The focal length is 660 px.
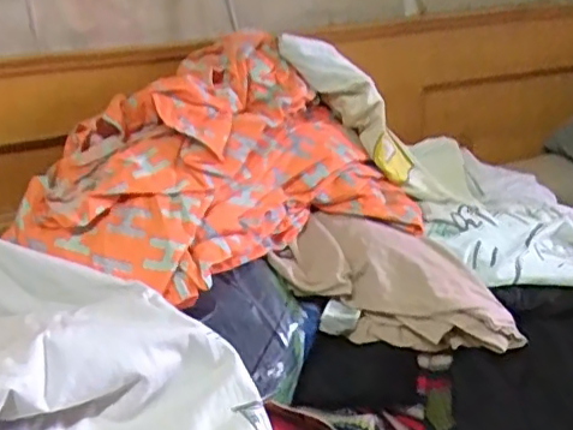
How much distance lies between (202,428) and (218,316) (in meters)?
0.179

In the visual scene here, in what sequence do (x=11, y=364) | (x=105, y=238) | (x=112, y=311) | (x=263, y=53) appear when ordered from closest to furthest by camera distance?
(x=11, y=364) < (x=112, y=311) < (x=105, y=238) < (x=263, y=53)

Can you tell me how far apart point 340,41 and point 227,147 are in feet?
1.111

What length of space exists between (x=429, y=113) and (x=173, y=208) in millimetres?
612

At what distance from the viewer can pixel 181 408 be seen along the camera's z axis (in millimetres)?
488

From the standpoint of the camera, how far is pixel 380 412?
2.267ft

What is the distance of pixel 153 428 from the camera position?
0.485 meters

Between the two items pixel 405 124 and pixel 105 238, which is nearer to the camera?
pixel 105 238

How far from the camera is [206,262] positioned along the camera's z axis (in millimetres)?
606

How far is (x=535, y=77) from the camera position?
3.852 ft

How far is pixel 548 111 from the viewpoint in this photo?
1188 millimetres

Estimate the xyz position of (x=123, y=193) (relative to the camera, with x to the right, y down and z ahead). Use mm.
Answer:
(-161, -21, 646)

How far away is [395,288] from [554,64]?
0.743m

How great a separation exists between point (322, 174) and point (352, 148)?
7.6 centimetres

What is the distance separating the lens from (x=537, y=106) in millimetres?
1182

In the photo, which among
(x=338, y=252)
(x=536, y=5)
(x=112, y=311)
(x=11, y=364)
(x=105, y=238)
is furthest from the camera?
(x=536, y=5)

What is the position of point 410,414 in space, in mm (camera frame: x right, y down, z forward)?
(128, 208, 697)

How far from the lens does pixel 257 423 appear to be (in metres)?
0.476

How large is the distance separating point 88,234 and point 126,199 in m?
0.050

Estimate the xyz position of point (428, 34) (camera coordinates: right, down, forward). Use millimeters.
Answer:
(214, -273, 1015)

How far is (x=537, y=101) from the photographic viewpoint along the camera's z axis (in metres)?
1.180

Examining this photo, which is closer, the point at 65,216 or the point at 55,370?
the point at 55,370

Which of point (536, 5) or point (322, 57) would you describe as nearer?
point (322, 57)
